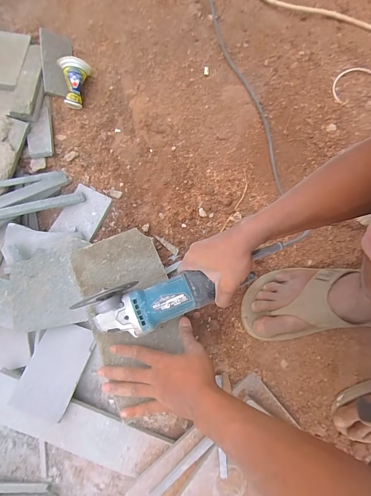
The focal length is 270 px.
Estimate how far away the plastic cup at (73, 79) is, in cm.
59.6
